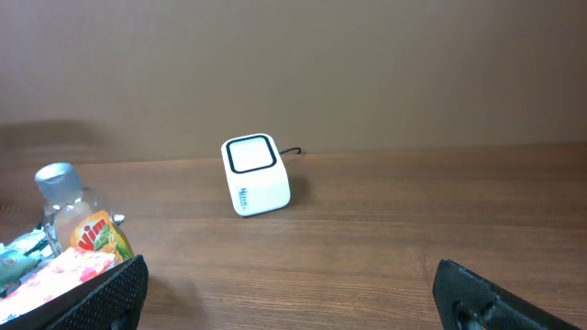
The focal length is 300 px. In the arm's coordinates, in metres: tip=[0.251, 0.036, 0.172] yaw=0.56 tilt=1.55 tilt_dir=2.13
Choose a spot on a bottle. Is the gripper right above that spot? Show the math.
Bottle: pixel (80, 225)
Where the gripper would land: below the image
Error right in the image ≈ -0.214 m
Error up in the image ≈ 0.160 m
Image right, in the arm's axes = (cos(yaw), sin(yaw)) = (cos(0.56), sin(0.56)) = (0.847, 0.531)
Image up, in the arm's axes = (-sin(yaw), cos(yaw)) = (-0.531, 0.847)
Move = error right * image right + error up * image up = -0.214 * (0.847, 0.531) + 0.160 * (-0.531, 0.847) = (-0.266, 0.022) m
Goal = tip + move = (0.251, 0.036) + (-0.266, 0.022) = (-0.015, 0.058) m
Length of the move = sqrt((-0.266)^2 + 0.022^2) = 0.267 m
Lined up (within 0.02 m)? 0.267 >= 0.02, so no
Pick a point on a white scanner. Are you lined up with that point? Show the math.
White scanner: pixel (253, 164)
Where the gripper would land: below the image
Error right in the image ≈ -0.072 m
Error up in the image ≈ 0.345 m
Image right, in the arm's axes = (cos(yaw), sin(yaw)) = (cos(0.56), sin(0.56)) = (0.847, 0.531)
Image up, in the arm's axes = (-sin(yaw), cos(yaw)) = (-0.531, 0.847)
Move = error right * image right + error up * image up = -0.072 * (0.847, 0.531) + 0.345 * (-0.531, 0.847) = (-0.244, 0.254) m
Goal = tip + move = (0.251, 0.036) + (-0.244, 0.254) = (0.007, 0.290) m
Length of the move = sqrt((-0.244)^2 + 0.254^2) = 0.352 m
Lined up (within 0.02 m)? 0.352 >= 0.02, so no
